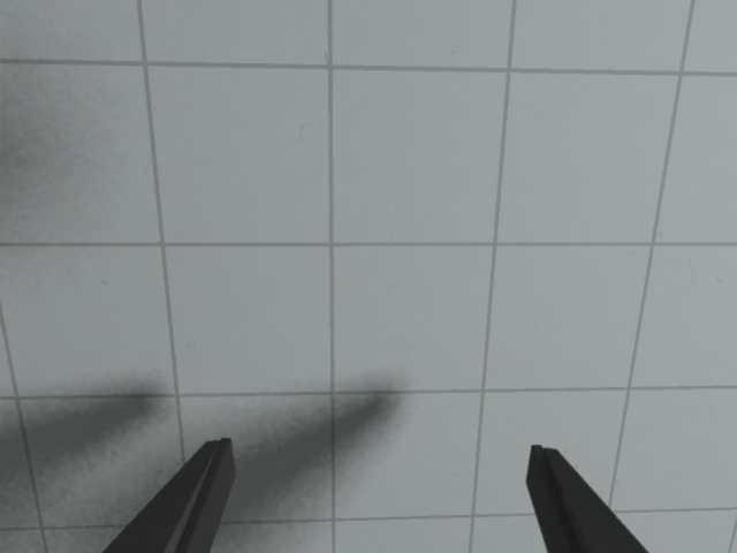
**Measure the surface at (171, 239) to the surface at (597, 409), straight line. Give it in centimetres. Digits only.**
14.5

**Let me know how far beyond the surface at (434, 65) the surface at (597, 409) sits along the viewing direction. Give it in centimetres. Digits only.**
3.3

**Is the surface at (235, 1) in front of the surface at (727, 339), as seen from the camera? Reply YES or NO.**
YES

